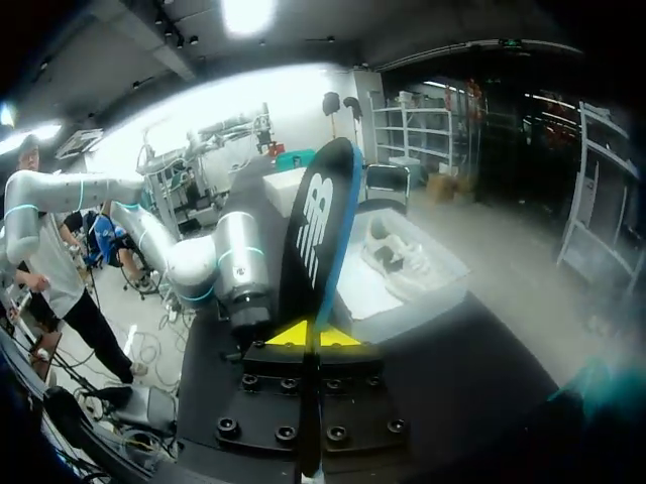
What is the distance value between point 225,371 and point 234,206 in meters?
1.077

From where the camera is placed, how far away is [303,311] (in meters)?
0.126

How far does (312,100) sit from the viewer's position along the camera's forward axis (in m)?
3.693

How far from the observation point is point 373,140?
4.323m

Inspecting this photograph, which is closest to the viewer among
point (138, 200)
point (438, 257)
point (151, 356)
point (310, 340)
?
point (310, 340)

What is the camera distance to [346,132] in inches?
162.83

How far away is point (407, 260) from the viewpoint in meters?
0.457

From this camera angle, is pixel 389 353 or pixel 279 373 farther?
pixel 389 353

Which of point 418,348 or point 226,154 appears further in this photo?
point 226,154

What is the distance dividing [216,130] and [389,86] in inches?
179.82

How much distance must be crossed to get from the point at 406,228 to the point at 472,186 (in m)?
3.091

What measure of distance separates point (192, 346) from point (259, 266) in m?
0.278

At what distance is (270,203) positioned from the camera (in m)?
1.181

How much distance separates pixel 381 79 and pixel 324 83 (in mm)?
1416

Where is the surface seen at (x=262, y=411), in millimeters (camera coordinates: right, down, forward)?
(-18, 57, 54)

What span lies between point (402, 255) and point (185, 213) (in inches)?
151.89

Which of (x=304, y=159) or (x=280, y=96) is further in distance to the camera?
(x=280, y=96)

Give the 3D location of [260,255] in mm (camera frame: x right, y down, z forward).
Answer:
(-106, 24, 398)

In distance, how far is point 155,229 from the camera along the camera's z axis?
42.3 centimetres

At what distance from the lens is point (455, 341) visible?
1.075ft

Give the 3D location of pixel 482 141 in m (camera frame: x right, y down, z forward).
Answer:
(2.658, -1.621, 2.333)

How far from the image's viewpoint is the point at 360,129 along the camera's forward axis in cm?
416.1

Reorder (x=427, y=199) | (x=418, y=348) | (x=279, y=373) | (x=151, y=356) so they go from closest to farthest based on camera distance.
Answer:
(x=279, y=373)
(x=418, y=348)
(x=151, y=356)
(x=427, y=199)
